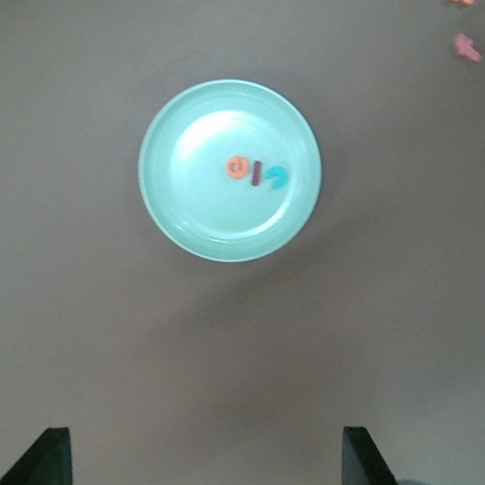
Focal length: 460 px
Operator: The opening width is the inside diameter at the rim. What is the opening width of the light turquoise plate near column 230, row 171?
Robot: 7.4 inches
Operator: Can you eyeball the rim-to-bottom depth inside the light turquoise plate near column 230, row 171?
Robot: 0.7 inches
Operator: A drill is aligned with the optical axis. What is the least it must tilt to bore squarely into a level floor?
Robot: 13 deg
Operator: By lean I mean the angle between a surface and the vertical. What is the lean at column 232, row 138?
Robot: 89 deg
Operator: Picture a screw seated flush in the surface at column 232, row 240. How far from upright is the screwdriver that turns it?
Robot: 20 deg
